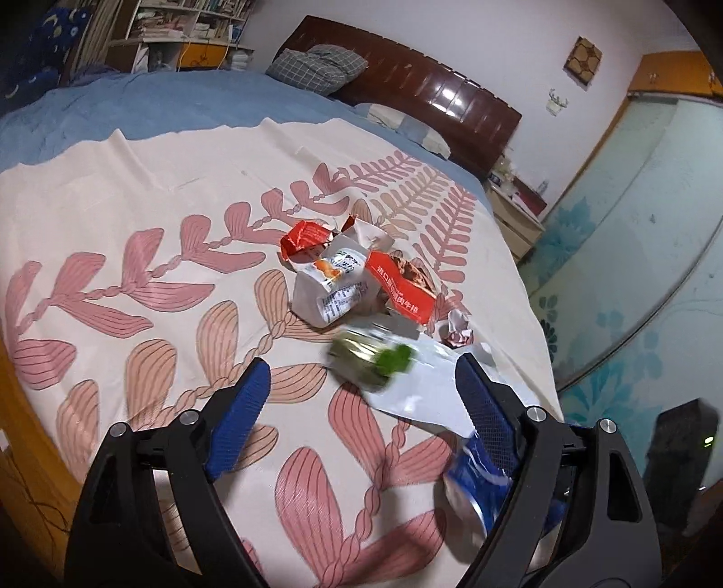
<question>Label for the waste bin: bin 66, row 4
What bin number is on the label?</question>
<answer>Bin 66</answer>
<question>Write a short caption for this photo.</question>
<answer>An open gripper faces crumpled packaging scattered on a leaf-patterned bedspread in a bedroom.</answer>
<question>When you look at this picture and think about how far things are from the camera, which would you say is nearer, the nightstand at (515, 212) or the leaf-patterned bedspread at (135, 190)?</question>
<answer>leaf-patterned bedspread</answer>
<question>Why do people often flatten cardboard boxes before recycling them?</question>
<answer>Flattened boxes take up less room in the recycling bin.</answer>
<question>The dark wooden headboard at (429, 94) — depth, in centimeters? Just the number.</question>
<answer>150.5</answer>
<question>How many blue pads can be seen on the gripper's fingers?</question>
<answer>There are two blue pads.</answer>
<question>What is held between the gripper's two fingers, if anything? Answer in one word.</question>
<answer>Nothing</answer>
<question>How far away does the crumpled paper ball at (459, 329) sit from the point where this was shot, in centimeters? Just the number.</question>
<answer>29.3</answer>
